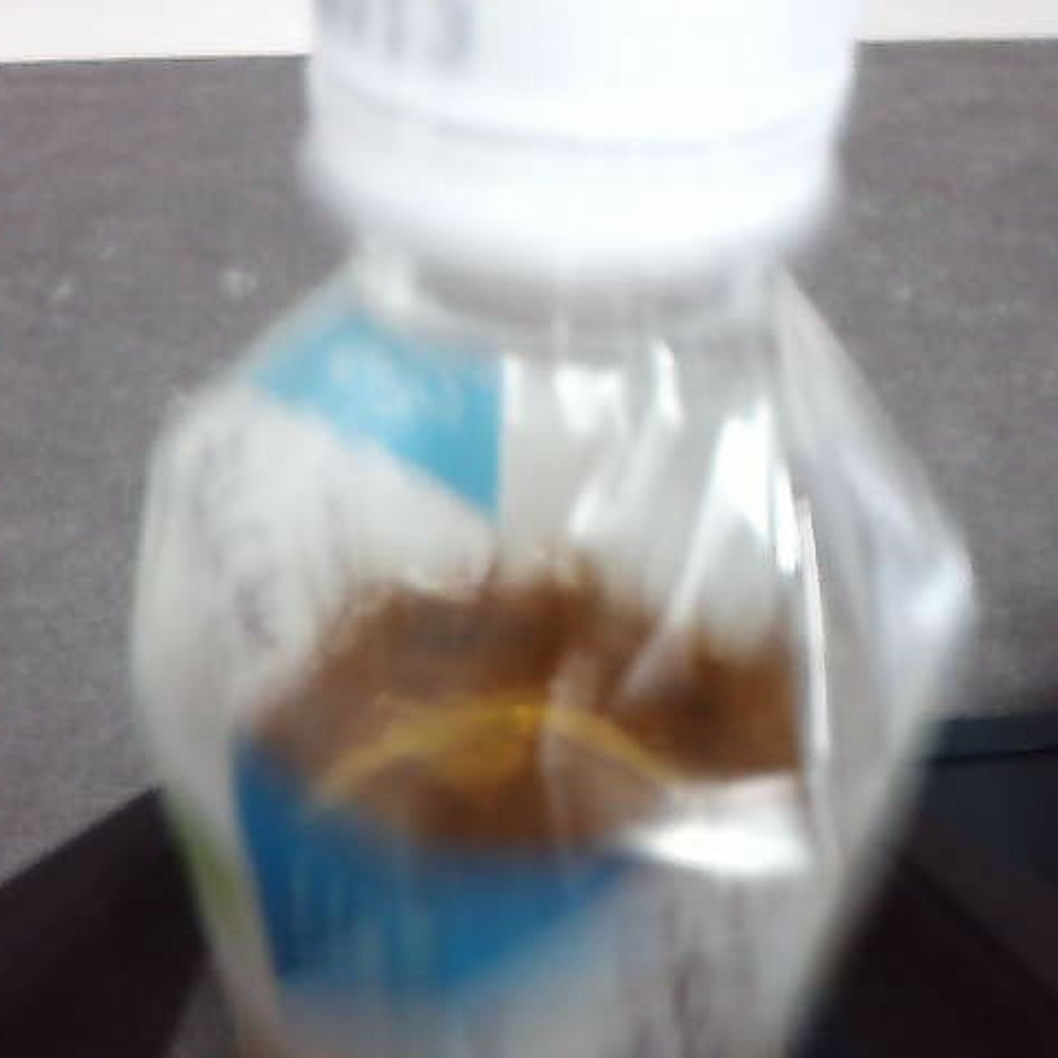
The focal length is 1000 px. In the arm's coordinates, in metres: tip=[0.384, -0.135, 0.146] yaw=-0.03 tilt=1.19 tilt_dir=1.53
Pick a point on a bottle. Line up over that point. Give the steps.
Bottle: pixel (554, 574)
Spot straight below the gripper: (517, 877)
Gap right in the picture ≈ 0.015 m
Gap up in the picture ≈ 0.166 m
Picture right, in the arm's axes = (cos(yaw), sin(yaw)) = (cos(-0.03), sin(-0.03)) = (1.000, -0.030)
Picture up, in the arm's axes = (-sin(yaw), cos(yaw)) = (0.030, 1.000)
Move = gap right * picture right + gap up * picture up = 0.015 * (1.000, -0.030) + 0.166 * (0.030, 1.000) = (0.020, 0.166) m
Target = tip + move = (0.384, -0.135) + (0.020, 0.166) = (0.404, 0.031) m
Length of the move = sqrt(0.020^2 + 0.166^2) = 0.167 m
Lined up before the move (within 0.02 m)? 0.167 >= 0.02, so no
